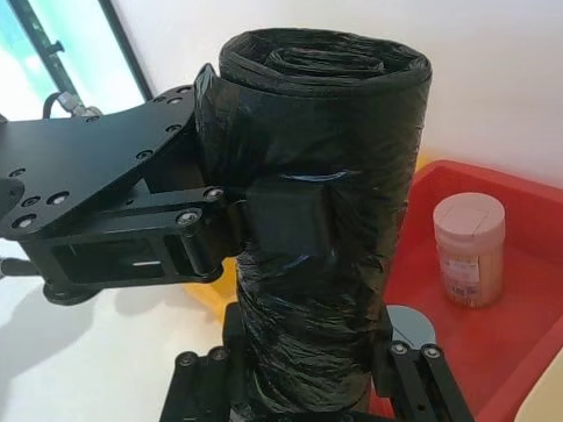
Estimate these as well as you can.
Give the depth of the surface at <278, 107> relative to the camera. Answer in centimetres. Approximately 9.9 centimetres
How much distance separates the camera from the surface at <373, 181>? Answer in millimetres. Approximately 109 millimetres
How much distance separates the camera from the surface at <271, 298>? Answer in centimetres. Approximately 13.8 centimetres
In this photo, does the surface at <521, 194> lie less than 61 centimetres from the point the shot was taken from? Yes
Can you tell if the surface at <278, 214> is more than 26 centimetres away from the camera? No
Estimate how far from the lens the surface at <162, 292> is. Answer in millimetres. Approximately 484 millimetres
